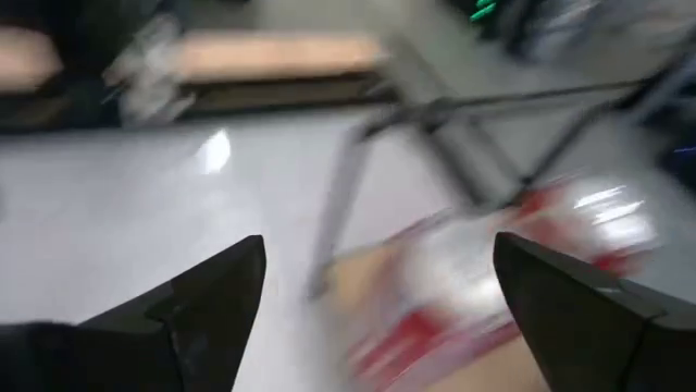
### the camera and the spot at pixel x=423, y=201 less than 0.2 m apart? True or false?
False.

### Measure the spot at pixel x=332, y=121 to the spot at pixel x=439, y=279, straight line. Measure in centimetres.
~34.8 cm

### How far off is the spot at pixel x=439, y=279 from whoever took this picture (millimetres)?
152 mm or so.

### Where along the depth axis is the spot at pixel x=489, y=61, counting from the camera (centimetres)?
It's about 251.3 cm away.

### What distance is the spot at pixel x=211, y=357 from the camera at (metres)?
Maybe 0.075 m.

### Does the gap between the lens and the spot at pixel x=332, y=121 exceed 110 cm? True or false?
False.

